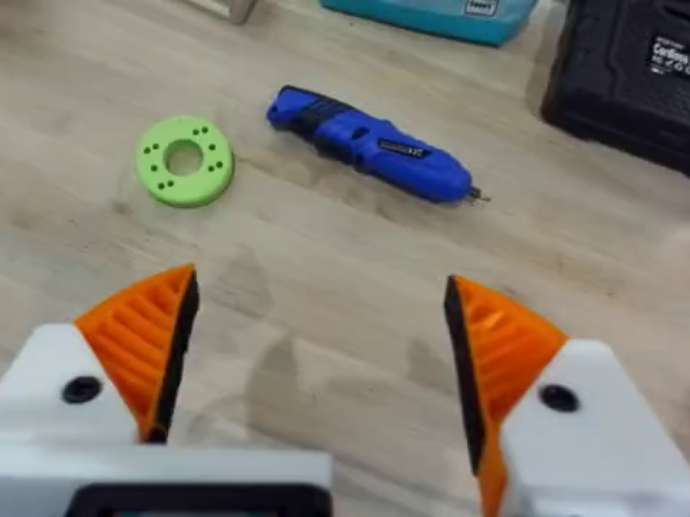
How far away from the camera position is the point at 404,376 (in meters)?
0.489

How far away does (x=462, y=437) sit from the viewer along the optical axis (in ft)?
1.585

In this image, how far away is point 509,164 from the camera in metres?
0.550

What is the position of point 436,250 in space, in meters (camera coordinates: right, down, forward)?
(0.088, -0.008, 0.519)

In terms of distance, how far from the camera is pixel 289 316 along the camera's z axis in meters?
0.486

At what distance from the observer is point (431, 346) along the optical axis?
1.634 feet

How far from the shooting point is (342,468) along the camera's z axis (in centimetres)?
46.4

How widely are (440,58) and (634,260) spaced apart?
286 mm

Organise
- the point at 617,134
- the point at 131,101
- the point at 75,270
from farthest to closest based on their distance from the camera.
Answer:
the point at 617,134 > the point at 131,101 > the point at 75,270

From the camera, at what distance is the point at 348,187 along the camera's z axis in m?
0.522

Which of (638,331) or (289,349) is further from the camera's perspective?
(638,331)

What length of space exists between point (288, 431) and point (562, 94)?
413 millimetres

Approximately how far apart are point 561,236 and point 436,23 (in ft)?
0.838

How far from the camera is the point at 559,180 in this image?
0.553 m

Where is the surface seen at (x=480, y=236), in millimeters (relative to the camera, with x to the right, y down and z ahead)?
(133, -22, 528)

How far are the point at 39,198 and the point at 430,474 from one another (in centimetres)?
44.0

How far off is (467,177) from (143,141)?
0.995ft

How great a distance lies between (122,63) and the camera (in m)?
0.519

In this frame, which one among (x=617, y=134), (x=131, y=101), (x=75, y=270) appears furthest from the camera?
(x=617, y=134)

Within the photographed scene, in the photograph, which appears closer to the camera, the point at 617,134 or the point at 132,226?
the point at 132,226

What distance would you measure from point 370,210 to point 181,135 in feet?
0.639

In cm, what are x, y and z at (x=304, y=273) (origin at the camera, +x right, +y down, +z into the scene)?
(-3.9, 1.4, 49.7)
